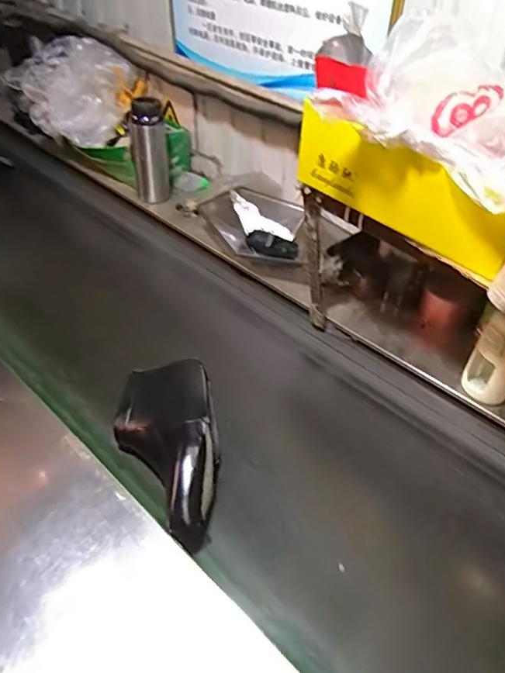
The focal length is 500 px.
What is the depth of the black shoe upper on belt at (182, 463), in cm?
68.8
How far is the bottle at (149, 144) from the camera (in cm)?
118.2
